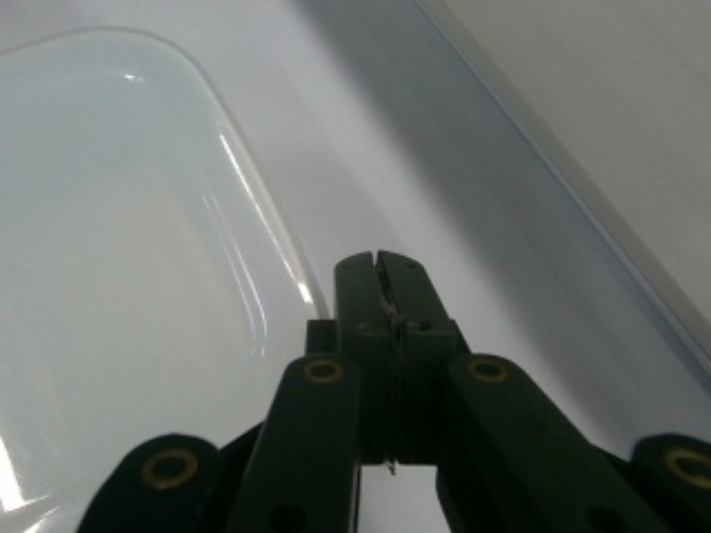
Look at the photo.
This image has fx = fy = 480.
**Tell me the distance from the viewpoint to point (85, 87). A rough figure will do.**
Its depth is about 18 centimeters.

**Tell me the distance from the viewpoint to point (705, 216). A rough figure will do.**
Its depth is about 17 centimeters.

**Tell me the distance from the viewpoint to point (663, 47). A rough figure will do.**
Its depth is about 19 centimeters.

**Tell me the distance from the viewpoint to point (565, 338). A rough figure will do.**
Its depth is about 17 centimeters.

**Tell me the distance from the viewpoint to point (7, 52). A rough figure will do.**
Its depth is about 18 centimeters.

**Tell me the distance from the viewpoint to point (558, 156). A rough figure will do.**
Its depth is about 18 centimeters.

